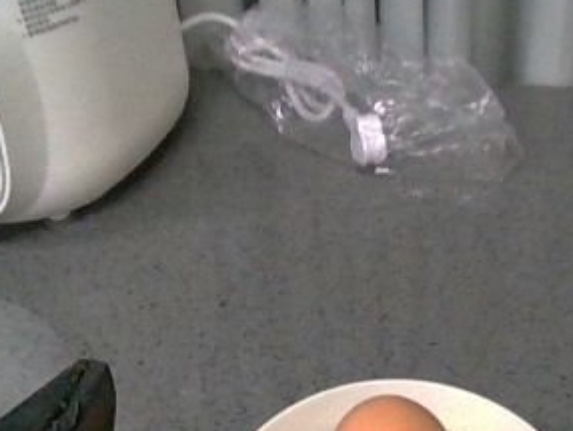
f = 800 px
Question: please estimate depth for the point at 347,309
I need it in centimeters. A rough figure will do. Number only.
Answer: 41

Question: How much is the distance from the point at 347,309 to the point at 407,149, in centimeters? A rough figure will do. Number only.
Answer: 14

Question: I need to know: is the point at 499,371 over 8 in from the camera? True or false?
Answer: true

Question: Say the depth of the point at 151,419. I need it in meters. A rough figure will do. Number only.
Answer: 0.35

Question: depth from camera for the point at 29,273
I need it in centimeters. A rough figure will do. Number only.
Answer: 45

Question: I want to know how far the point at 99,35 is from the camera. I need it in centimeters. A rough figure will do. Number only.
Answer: 44

